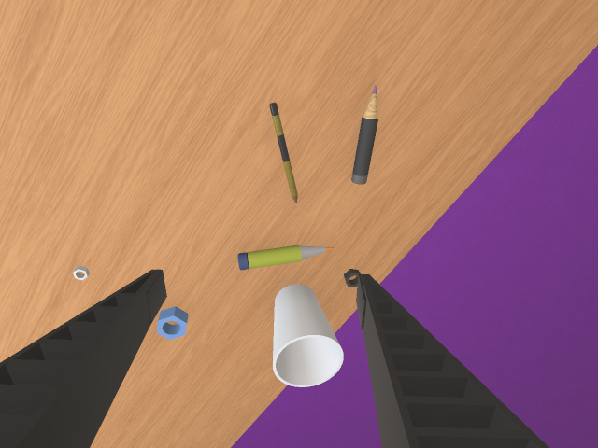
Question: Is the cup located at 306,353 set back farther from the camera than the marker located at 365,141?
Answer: yes

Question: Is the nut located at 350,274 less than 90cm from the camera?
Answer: yes

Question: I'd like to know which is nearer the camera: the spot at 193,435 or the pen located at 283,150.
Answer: It's the pen located at 283,150.

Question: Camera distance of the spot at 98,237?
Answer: 38.4cm.

